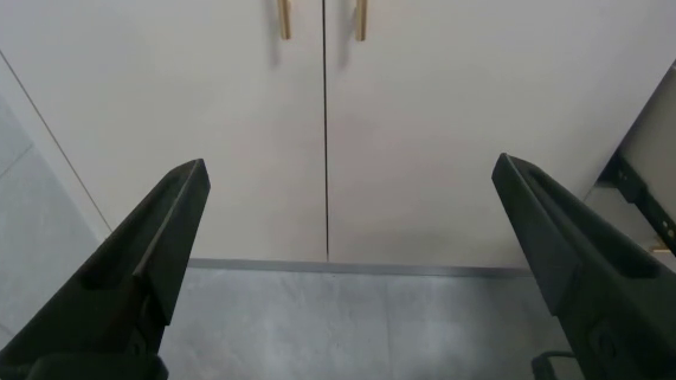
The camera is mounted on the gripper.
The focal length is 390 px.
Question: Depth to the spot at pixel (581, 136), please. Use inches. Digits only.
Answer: 20.6

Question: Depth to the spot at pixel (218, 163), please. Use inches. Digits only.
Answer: 22.0

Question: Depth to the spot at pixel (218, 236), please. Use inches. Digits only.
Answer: 27.0

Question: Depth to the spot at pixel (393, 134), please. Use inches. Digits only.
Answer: 20.5

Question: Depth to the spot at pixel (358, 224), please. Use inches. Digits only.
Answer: 26.0

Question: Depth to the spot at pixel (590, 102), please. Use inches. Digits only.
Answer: 19.1

